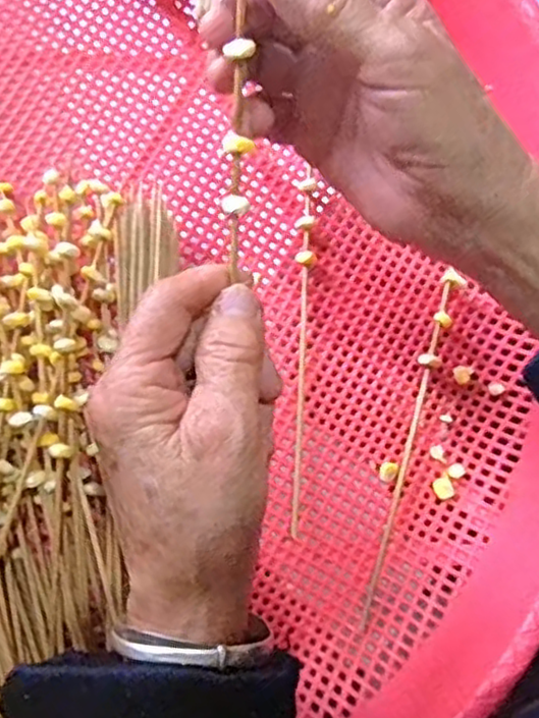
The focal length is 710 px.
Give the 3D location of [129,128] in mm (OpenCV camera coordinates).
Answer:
(-72, -119, 363)

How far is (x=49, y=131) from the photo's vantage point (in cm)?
35.7

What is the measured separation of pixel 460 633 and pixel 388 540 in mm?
55

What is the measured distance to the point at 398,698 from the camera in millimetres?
322

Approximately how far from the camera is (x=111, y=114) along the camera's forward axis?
0.363 meters

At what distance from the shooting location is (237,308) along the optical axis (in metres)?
0.243

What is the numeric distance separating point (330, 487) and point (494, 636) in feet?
0.318

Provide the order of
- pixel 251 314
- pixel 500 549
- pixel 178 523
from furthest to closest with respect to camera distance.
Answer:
pixel 500 549
pixel 251 314
pixel 178 523

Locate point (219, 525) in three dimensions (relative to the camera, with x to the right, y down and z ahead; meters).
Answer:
(-0.015, 0.051, 0.219)

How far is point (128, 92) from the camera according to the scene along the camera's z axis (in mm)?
367

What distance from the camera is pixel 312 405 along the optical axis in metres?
0.356

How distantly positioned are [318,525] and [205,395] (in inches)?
5.86

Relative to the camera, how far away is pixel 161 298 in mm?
235

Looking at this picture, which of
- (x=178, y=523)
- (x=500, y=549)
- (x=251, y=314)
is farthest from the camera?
(x=500, y=549)

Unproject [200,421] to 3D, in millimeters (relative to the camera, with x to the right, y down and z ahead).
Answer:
(-22, 19, 222)

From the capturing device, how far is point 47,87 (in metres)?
0.360

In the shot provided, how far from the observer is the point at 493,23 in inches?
13.46

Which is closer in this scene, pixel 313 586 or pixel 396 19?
pixel 396 19

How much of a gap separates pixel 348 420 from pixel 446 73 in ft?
0.589

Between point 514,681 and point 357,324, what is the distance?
0.569 ft

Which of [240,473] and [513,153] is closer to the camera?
[240,473]

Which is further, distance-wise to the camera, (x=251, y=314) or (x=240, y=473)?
(x=251, y=314)

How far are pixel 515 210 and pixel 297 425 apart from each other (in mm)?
148
